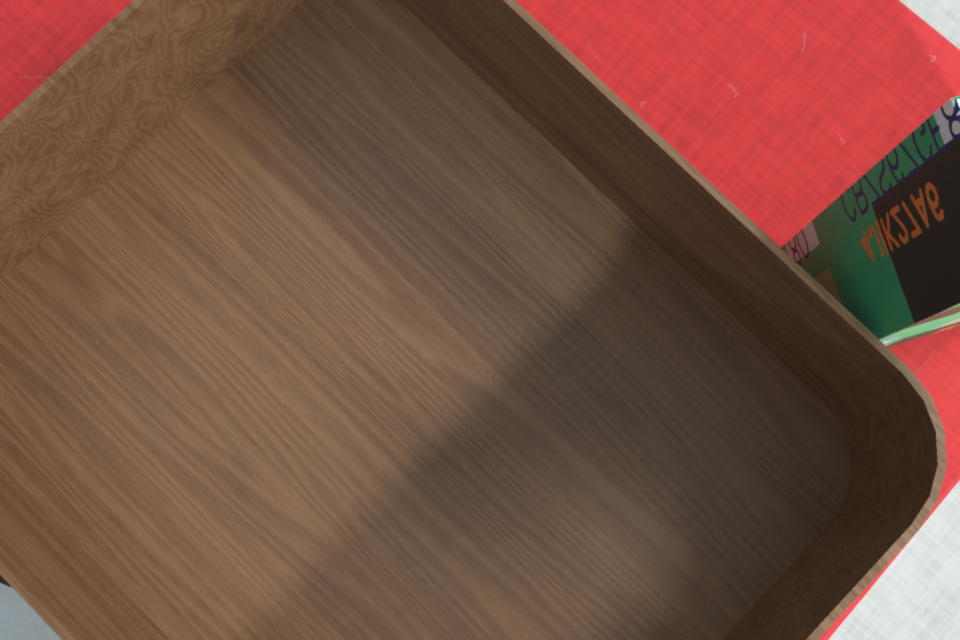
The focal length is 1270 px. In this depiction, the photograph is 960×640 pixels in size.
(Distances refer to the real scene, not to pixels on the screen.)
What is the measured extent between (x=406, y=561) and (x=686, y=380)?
109 millimetres

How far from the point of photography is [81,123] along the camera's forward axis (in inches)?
15.13

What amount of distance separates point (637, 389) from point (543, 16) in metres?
0.134

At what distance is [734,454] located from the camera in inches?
16.45

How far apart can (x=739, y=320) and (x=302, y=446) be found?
5.91 inches

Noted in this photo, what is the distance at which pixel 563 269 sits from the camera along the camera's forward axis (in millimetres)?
427

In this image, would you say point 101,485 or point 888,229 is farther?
point 101,485

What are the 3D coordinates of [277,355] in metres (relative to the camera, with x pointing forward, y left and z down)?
(0.422, 0.067, 0.012)

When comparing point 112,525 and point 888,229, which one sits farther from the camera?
point 112,525

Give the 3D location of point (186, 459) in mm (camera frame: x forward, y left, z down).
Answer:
(416, 96, 46)

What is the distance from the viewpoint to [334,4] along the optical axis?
441 mm

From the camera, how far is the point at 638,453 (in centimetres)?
41.8

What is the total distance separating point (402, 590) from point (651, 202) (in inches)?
5.79

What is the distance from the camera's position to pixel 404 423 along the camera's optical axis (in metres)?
0.418

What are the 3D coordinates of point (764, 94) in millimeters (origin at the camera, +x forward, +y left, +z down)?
(441, -98, -78)

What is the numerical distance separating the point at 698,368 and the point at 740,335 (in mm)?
18

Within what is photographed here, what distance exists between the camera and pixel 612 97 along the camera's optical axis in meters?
0.355

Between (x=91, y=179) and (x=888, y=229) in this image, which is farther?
(x=91, y=179)

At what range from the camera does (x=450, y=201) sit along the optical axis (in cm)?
43.0

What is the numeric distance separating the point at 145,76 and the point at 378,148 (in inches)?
3.20

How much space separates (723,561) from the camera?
41.2 centimetres
